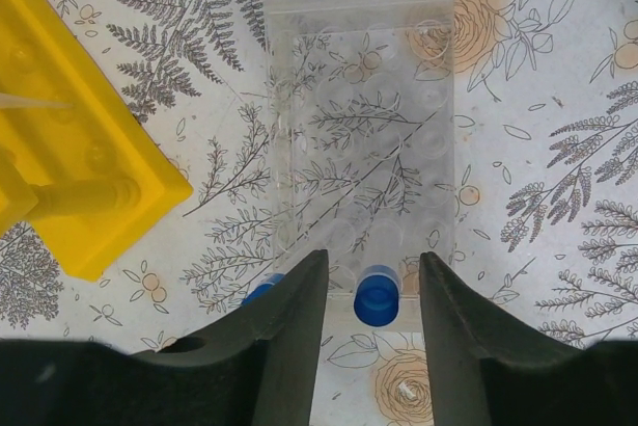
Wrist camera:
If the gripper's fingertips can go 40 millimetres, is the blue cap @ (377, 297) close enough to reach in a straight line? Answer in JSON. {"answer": true}
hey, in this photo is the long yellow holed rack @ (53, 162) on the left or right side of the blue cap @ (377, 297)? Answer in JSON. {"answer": "left"}
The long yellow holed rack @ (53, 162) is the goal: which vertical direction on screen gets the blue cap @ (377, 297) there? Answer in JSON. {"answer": "up"}
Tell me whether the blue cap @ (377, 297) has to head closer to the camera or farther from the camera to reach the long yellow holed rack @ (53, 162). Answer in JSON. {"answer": "farther"}
